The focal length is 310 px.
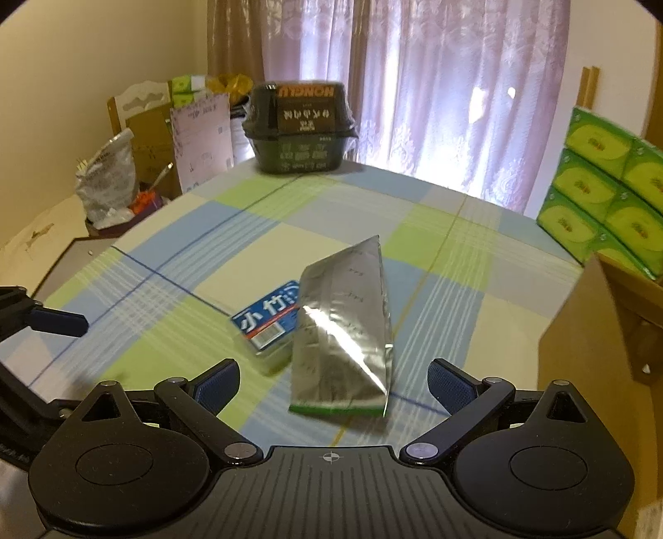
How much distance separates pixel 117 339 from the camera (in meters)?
0.27

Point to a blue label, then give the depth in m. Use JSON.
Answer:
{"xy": [265, 319], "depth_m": 0.265}

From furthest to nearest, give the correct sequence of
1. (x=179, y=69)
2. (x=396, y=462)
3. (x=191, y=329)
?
(x=179, y=69)
(x=191, y=329)
(x=396, y=462)

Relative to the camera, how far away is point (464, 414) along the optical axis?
70 mm

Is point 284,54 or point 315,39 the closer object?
point 315,39

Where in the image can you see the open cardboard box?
(601, 353)

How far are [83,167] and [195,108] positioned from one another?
480 mm

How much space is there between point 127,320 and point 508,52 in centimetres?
147.7

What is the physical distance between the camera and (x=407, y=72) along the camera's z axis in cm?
110.1

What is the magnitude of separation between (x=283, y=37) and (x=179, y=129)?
77.8 centimetres

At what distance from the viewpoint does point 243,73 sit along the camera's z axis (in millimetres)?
1375

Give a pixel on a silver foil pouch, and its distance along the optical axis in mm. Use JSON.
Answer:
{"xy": [344, 332], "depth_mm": 237}

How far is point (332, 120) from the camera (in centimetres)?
49.2

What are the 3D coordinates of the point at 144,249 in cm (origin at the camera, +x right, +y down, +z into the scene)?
(-26.0, -5.2, 38.0)

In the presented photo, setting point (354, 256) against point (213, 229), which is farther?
point (213, 229)

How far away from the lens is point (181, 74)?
1394 millimetres

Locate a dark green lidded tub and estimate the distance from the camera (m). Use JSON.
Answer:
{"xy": [301, 129], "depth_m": 0.484}

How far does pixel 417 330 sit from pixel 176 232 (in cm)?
35.1

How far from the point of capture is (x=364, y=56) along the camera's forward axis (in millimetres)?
1084

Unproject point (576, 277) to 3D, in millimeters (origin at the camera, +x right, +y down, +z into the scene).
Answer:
(392, -15, 379)

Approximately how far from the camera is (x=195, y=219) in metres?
0.44
